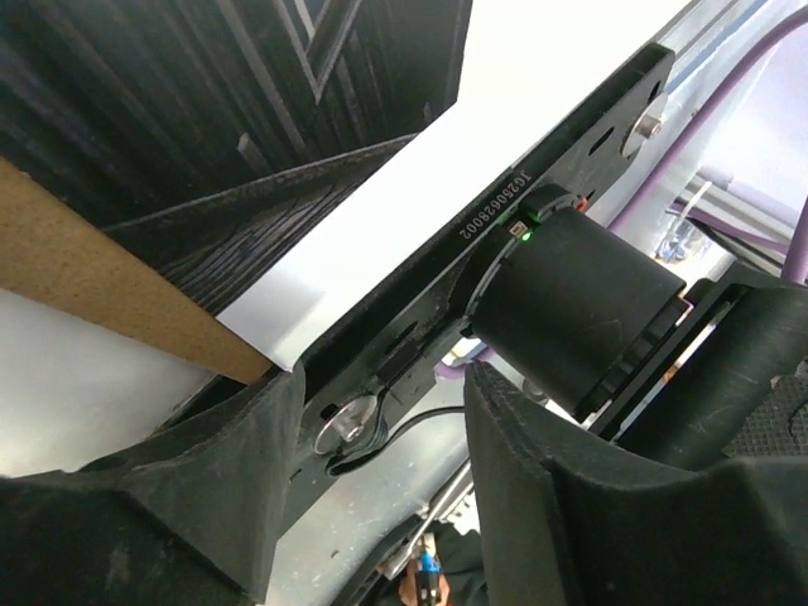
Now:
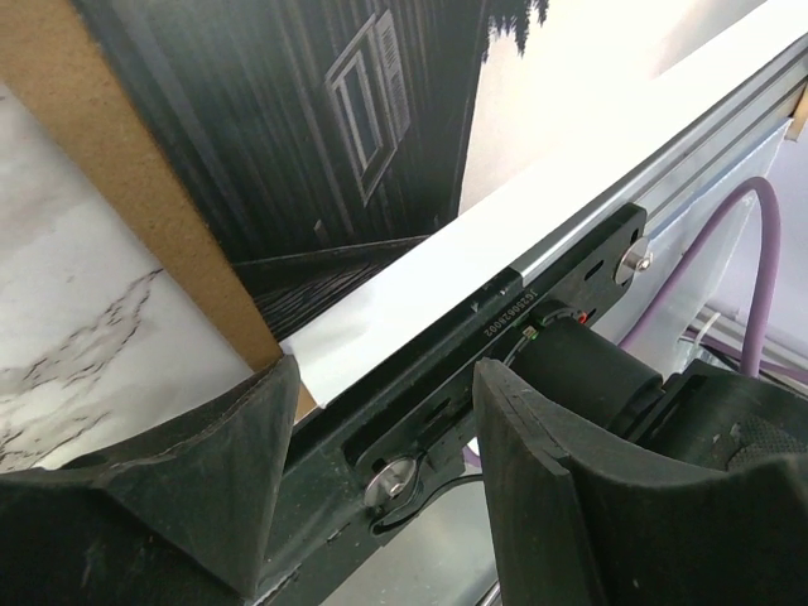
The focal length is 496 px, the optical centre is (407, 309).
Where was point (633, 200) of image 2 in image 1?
[656, 38]
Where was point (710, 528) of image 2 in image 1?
on the gripper
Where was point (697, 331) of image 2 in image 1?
[685, 203]
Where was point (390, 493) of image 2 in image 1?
[347, 438]
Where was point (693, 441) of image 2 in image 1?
[739, 385]
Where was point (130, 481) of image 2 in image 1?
on the gripper
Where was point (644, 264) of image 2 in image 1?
[656, 129]
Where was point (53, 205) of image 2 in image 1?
out of view
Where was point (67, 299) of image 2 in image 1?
out of view
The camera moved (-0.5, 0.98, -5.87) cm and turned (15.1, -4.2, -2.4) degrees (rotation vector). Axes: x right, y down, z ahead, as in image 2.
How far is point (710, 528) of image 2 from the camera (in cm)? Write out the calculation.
In image 1: it moves with the camera, so can't triangulate
Estimated depth ≈ 4.1 cm
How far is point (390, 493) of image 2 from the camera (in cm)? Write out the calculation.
In image 1: (347, 438)
Lens distortion: small
Corrected for the turn = (347, 438) rotated by (-15.1, 4.2, 2.4) degrees = (370, 588)
Shift in y = 588 − 493 = 95 px
Pixels from centre = 588 − 309 = 279 px
Depth = (focal length × move down − pixels from centre × move ahead) ÷ shift = (496 × 0.98 − 279 × (-5.87)) ÷ 95 = (486.08 − (-1637.73)) ÷ 95 = 2123.81 ÷ 95 = 22.4 cm
